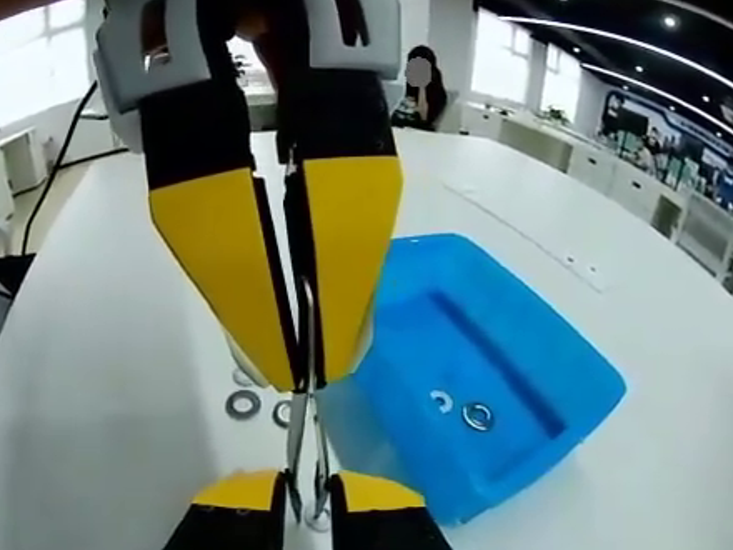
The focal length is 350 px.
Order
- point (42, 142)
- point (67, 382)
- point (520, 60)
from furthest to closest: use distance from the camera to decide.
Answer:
point (520, 60) → point (42, 142) → point (67, 382)

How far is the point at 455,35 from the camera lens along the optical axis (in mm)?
3681

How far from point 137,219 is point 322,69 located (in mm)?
382

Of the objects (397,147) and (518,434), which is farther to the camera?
(397,147)

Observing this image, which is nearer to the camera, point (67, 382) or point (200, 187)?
point (200, 187)

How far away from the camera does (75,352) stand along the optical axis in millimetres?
176

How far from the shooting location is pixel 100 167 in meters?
0.55

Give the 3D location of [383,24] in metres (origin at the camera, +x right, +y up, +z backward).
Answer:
(0.007, 0.062, -0.071)

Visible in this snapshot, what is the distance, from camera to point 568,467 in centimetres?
16.0

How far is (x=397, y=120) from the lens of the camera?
230.2cm

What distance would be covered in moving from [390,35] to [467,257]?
19.9cm

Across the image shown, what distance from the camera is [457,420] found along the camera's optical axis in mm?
180

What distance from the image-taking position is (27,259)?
1.889 ft

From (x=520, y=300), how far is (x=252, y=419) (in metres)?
0.18

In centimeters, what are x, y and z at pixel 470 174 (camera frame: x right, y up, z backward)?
(19.9, 19.1, -63.0)

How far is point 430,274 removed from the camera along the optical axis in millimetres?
269

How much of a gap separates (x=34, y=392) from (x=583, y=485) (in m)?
0.34

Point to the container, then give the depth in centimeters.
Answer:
(560, 409), 18.4 centimeters
